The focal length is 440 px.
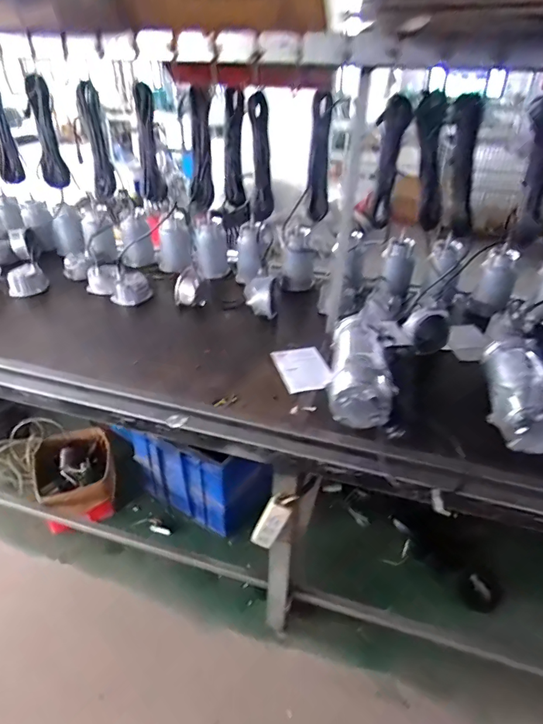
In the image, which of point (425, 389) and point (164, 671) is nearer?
point (164, 671)

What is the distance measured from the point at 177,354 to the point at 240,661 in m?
0.88

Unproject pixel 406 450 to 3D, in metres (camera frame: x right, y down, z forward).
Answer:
(0.308, 0.201, 1.003)

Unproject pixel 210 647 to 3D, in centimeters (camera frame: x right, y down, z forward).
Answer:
(-16.8, 79.1, 121.5)

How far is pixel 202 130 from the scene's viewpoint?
1.43 m

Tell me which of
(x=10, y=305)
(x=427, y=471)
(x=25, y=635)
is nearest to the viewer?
(x=427, y=471)

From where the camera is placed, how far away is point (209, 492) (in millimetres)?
1628

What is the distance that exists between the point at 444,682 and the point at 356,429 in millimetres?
957

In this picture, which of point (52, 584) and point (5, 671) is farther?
point (52, 584)

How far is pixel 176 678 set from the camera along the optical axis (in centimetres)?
114.5

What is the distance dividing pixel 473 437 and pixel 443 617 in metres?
0.59

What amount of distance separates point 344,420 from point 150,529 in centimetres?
113.2

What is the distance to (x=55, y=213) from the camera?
190.4 centimetres

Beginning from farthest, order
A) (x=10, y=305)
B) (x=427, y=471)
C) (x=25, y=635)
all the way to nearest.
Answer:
1. (x=10, y=305)
2. (x=25, y=635)
3. (x=427, y=471)

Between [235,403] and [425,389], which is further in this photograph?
[425,389]

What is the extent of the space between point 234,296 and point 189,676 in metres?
1.29

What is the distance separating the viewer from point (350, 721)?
1168 millimetres

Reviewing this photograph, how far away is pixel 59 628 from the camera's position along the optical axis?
1279 mm

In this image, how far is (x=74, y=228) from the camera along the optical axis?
1.95 m

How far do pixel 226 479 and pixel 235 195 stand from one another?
98.1 cm

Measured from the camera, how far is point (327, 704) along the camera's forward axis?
118.6 centimetres

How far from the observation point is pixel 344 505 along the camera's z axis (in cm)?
183.5

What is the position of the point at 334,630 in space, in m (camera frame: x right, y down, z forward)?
(0.205, 0.875, 1.429)
